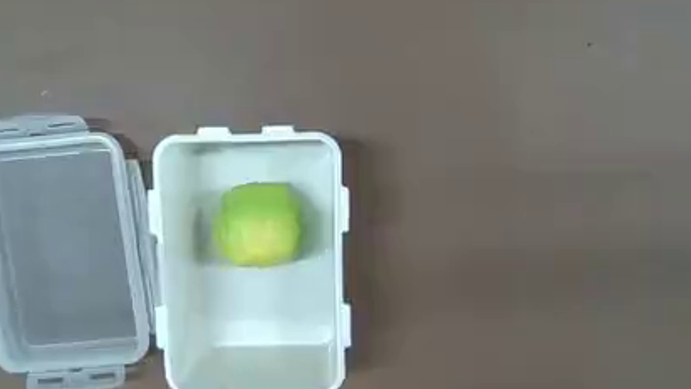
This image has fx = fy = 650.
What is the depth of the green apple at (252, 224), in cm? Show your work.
Physical size: about 7.4 cm
Opposite edges: (215, 224), (301, 224)
Size in the image = 301 - 215 = 86 px
Depth = focal length * physical size / size in the image = 650 * 7.4 / 86 = 55.9 cm
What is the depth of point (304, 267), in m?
0.63
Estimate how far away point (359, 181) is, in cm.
61.9
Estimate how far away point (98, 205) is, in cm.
62.6
